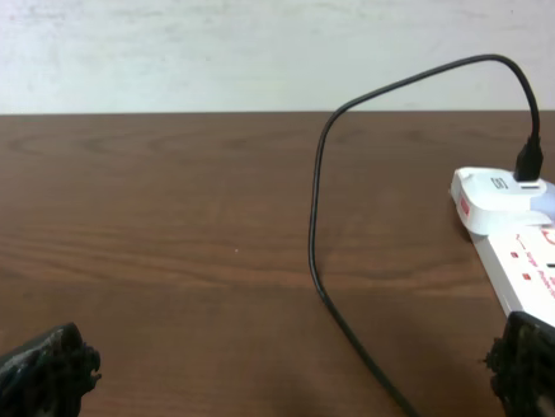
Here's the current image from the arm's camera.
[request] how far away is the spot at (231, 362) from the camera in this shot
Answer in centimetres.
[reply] It's 27 centimetres away.
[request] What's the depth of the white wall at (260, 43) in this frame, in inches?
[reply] Approximately 22 inches.
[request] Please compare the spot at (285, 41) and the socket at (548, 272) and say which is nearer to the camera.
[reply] The nearer one is the socket at (548, 272).
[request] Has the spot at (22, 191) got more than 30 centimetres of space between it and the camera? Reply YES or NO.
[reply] YES
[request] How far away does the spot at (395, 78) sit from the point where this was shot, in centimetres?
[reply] That's 56 centimetres.
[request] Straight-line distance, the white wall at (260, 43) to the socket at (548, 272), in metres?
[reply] About 0.44 metres, straight-line.
